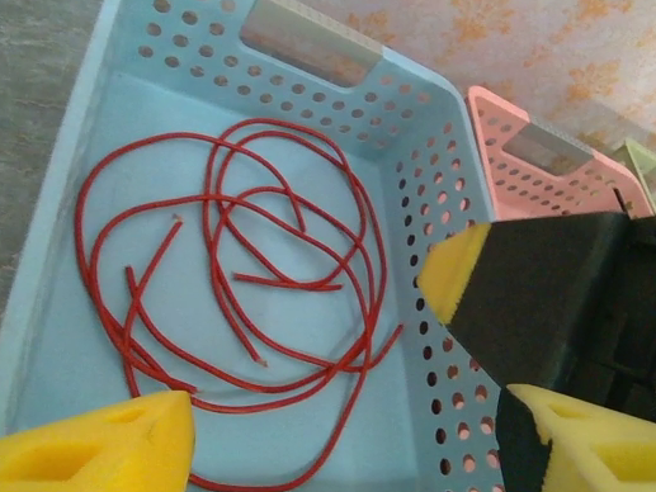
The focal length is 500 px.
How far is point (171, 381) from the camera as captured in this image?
0.705 ft

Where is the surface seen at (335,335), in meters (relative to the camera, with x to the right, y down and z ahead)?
(0.004, 0.050, 0.280)

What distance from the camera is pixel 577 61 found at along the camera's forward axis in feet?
1.372

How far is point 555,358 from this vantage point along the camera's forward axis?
0.419 feet

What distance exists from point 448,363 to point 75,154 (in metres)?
0.205

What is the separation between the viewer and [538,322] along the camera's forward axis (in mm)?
133

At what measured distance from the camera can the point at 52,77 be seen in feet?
0.864

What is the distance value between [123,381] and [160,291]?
44 mm

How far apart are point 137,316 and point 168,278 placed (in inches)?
0.97

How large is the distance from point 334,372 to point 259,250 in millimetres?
78

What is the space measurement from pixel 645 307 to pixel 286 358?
173 millimetres

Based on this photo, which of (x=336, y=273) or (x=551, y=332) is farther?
(x=336, y=273)

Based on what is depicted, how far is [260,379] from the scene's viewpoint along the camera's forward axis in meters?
0.245

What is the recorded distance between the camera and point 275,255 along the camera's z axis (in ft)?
0.930

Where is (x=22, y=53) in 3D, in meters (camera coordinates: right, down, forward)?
(-0.161, -0.101, 0.260)

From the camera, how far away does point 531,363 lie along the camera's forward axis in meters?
0.131

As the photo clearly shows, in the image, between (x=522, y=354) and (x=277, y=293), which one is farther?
(x=277, y=293)

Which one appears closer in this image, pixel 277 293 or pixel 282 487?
pixel 282 487

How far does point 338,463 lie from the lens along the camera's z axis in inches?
9.73

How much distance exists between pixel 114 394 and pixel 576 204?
0.410 meters

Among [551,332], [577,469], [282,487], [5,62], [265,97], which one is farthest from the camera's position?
[265,97]

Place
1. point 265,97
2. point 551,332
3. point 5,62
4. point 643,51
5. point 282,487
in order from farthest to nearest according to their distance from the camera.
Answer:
point 643,51 > point 265,97 > point 5,62 > point 282,487 > point 551,332

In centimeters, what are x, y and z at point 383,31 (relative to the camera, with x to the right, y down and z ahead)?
(4.3, -16.5, 37.6)
